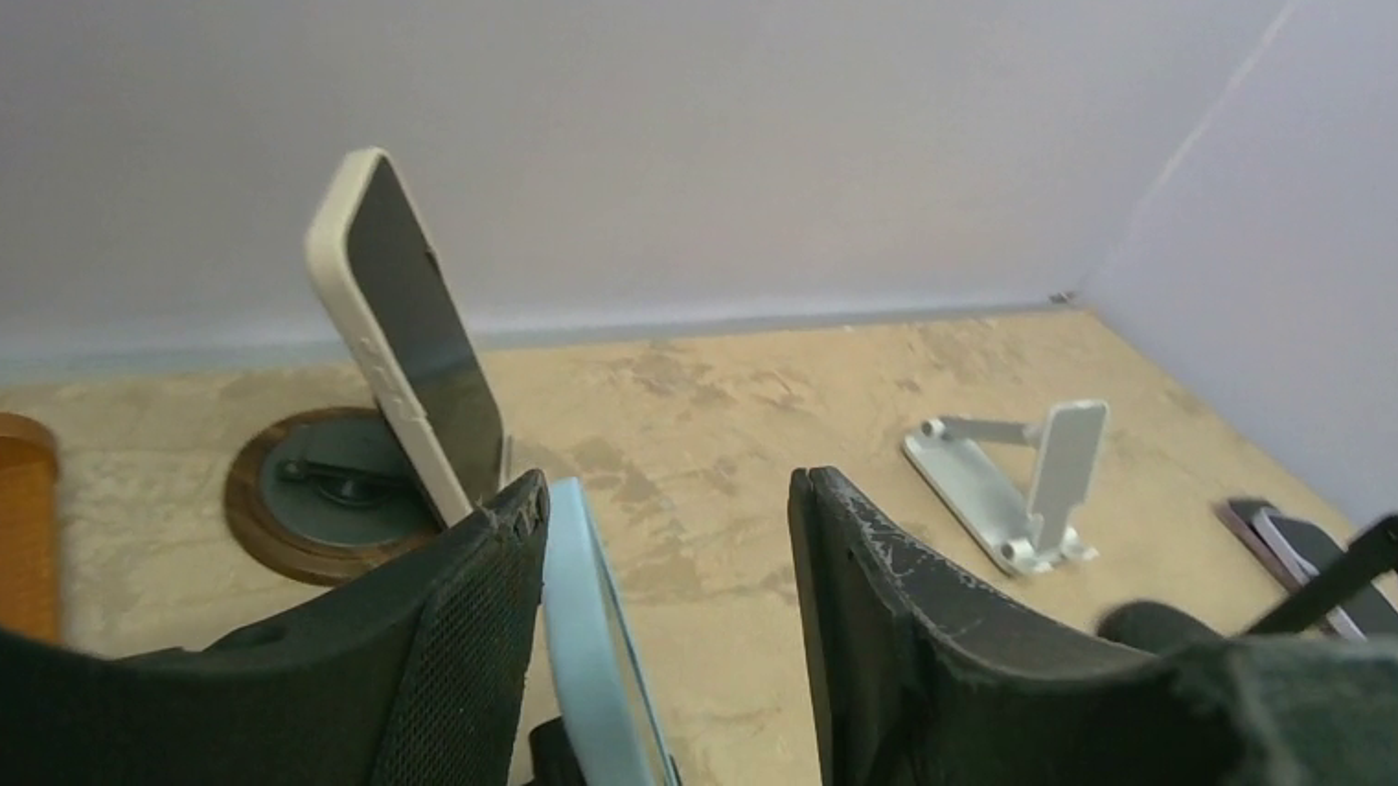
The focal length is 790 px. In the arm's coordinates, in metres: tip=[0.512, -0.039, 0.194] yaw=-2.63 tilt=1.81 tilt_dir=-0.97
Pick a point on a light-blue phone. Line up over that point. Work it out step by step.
Light-blue phone: pixel (585, 624)
Going straight down, the gripper lands at: (562, 750)
Gap right in the picture ≈ -0.009 m, ignoring height (the point only appears right of the landing spot because of the viewpoint)
Gap up in the picture ≈ -0.012 m, ignoring height (the point only appears above the landing spot because of the viewpoint)
Picture right, in the arm's axes = (cos(yaw), sin(yaw)) = (cos(-2.63), sin(-2.63)) = (-0.872, -0.490)
Picture up, in the arm's axes = (-sin(yaw), cos(yaw)) = (0.490, -0.872)
Move = gap right · picture right + gap up · picture up = -0.009 · (-0.872, -0.490) + (-0.012) · (0.490, -0.872) = (0.002, 0.015) m
Goal = tip + move = (0.512, -0.039) + (0.002, 0.015) = (0.514, -0.024) m
Length of the move = √(0.002² + 0.015²) = 0.015 m
Lined up before the move (within 0.02 m)? 0.015 < 0.02, so yes
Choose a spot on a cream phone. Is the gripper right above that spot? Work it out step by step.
Cream phone: pixel (400, 324)
Going straight down, the gripper lands at: (562, 750)
Gap right in the picture ≈ -0.081 m
Gap up in the picture ≈ 0.113 m
Picture right, in the arm's axes = (cos(yaw), sin(yaw)) = (cos(-2.63), sin(-2.63)) = (-0.872, -0.490)
Picture up, in the arm's axes = (-sin(yaw), cos(yaw)) = (0.490, -0.872)
Move = gap right · picture right + gap up · picture up = -0.081 · (-0.872, -0.490) + 0.113 · (0.490, -0.872) = (0.126, -0.059) m
Goal = tip + move = (0.512, -0.039) + (0.126, -0.059) = (0.638, -0.098) m
Length of the move = √(0.126² + (-0.059)²) = 0.139 m
Lined up (within 0.02 m)? 0.139 ≥ 0.02, so no
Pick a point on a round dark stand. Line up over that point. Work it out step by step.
Round dark stand: pixel (282, 505)
Going straight down, the gripper lands at: (562, 750)
Gap right in the picture ≈ -0.112 m
Gap up in the picture ≈ 0.112 m
Picture right, in the arm's axes = (cos(yaw), sin(yaw)) = (cos(-2.63), sin(-2.63)) = (-0.872, -0.490)
Picture up, in the arm's axes = (-sin(yaw), cos(yaw)) = (0.490, -0.872)
Move = gap right · picture right + gap up · picture up = -0.112 · (-0.872, -0.490) + 0.112 · (0.490, -0.872) = (0.153, -0.043) m
Goal = tip + move = (0.512, -0.039) + (0.153, -0.043) = (0.665, -0.082) m
Length of the move = √(0.153² + (-0.043)²) = 0.159 m
Lined up before the move (within 0.02 m)? 0.159 ≥ 0.02, so no
